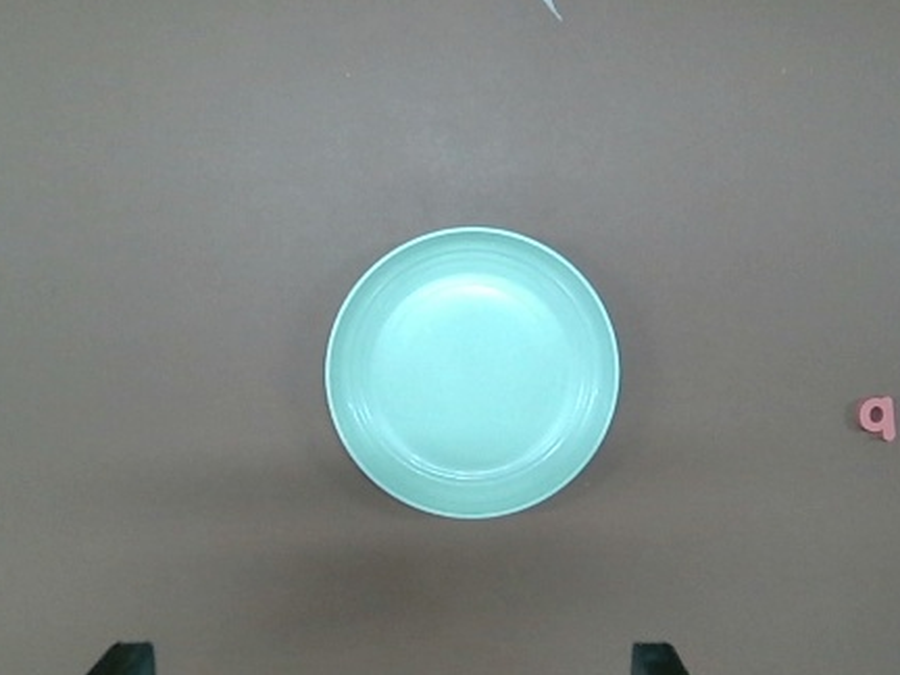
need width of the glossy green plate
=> 196 mm
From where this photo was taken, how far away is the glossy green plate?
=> 562 mm
